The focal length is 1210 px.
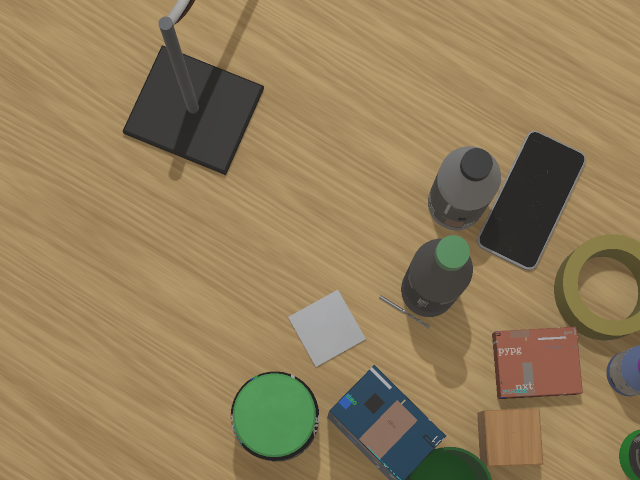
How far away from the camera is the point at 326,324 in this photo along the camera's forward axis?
130.2 cm

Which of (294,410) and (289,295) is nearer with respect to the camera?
(294,410)

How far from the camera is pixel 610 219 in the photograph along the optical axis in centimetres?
132.9

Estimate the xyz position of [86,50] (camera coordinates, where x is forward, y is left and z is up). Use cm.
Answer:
(136.2, 26.2, 21.3)

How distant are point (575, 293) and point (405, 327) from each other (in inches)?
7.21

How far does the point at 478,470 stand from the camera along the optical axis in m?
1.22

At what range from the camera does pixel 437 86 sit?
135.7 centimetres

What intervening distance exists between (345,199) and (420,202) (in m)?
0.08

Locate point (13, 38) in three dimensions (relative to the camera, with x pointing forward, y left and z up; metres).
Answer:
(1.364, 0.345, 0.227)

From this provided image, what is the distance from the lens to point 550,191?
132.6 centimetres

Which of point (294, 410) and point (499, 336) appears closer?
point (294, 410)

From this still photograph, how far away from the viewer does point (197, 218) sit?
4.352 ft

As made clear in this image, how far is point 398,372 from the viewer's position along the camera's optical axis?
129.6 centimetres

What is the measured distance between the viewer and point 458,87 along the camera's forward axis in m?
1.36

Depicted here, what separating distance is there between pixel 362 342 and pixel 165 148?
30.2cm

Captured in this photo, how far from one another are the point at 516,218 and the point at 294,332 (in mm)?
271

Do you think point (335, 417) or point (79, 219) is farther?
point (79, 219)
